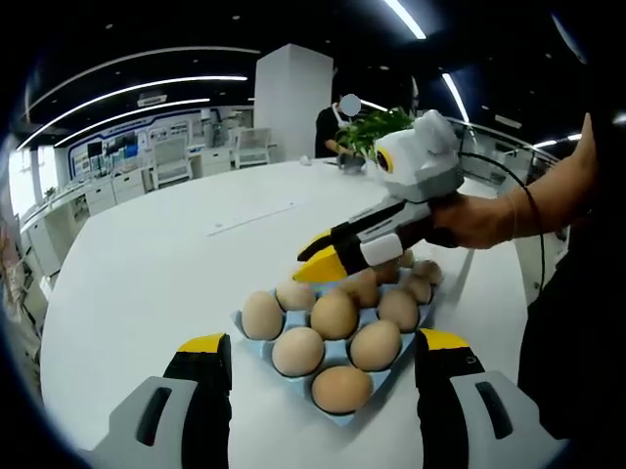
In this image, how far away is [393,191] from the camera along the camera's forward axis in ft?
0.708

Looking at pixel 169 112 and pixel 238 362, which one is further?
pixel 169 112

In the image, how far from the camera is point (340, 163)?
3.211 feet

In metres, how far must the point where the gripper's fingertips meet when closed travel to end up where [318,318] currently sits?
0.052

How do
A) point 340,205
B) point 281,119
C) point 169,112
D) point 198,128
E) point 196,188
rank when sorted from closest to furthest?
point 340,205 → point 196,188 → point 281,119 → point 169,112 → point 198,128

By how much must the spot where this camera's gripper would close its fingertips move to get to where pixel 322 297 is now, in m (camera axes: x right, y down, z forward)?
(0.004, 0.004, 0.063)

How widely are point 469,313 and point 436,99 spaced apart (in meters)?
5.718

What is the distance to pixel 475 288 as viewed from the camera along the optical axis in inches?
10.64

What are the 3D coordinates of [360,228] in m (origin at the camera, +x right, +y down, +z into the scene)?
(0.043, -0.011, 0.223)

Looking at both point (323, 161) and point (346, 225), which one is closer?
point (346, 225)

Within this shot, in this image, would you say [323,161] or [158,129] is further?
[158,129]

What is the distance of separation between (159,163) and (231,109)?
4895 millimetres

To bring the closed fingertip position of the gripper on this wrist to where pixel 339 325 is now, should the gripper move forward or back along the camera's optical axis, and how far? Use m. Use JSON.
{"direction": "forward", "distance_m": 0.044}

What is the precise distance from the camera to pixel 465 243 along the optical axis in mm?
188

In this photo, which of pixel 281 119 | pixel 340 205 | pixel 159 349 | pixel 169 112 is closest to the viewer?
pixel 159 349

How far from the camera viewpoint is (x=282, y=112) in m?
2.850

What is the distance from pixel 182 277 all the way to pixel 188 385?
272 mm

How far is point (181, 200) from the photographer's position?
1.857 feet

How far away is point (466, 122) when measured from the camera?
153.11 inches

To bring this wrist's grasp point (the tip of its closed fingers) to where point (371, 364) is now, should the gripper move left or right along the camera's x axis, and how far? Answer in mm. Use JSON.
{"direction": "right", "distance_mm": 43}

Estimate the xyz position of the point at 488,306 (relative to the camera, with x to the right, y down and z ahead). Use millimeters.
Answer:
(262, 106, 232)

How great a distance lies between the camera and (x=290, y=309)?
7.66 inches

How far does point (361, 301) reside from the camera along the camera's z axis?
0.652 feet

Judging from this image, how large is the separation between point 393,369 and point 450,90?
5577 mm

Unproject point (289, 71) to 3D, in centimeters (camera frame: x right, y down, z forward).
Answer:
(-49.3, -261.2, 246.4)

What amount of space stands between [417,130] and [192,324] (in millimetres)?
316

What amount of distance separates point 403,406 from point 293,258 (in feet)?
0.867
